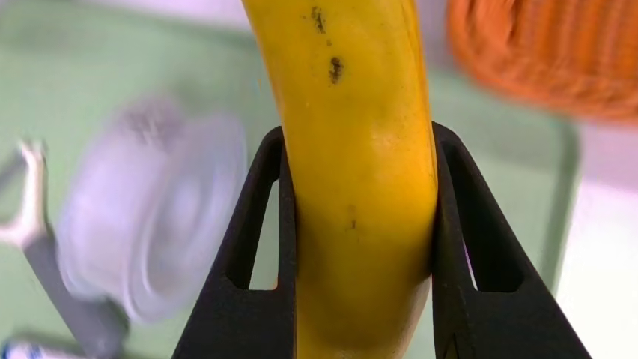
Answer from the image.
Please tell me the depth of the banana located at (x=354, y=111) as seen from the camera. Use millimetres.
85 millimetres or so.
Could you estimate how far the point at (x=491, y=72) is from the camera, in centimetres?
Maybe 20.1 centimetres.
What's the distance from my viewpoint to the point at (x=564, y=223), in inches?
Estimated at 10.5 inches.
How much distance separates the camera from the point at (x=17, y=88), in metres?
That's 0.326 metres.
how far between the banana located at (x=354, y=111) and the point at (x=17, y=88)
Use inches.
~12.8 inches
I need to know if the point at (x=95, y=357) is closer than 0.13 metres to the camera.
no
